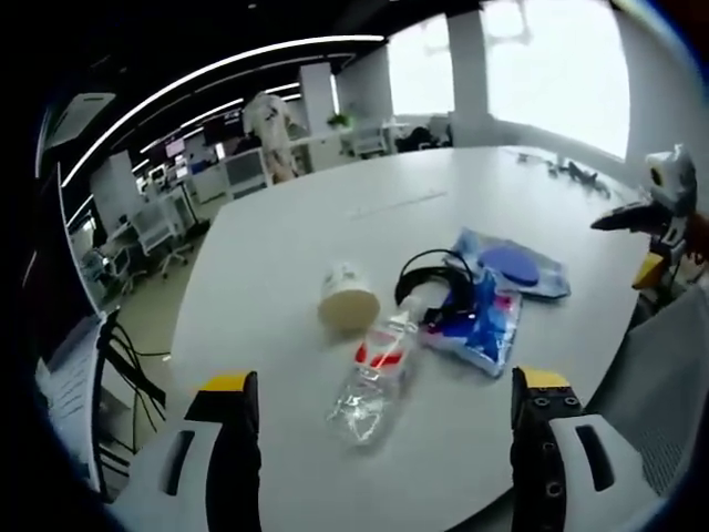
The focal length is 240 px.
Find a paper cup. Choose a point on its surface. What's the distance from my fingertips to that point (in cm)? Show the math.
Where the fingertips would meet: pixel (373, 363), depth ≈ 12.4 cm
Paper cup: pixel (348, 309), depth ≈ 27.5 cm
Forward = object depth − fingertip depth = 27.5 − 12.4 = 15.1 cm
Right of the fingertips ≈ -3.3 cm
Down from the fingertips ≈ -0.7 cm
Total distance = √(forward² + right² + down²) = √(15.1² + (-3.3)² + (-0.7)²) = 15.5 cm
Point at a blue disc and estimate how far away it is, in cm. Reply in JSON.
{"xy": [513, 263], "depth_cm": 34.8}
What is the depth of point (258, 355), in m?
0.278
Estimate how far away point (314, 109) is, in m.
4.280
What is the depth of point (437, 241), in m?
0.445
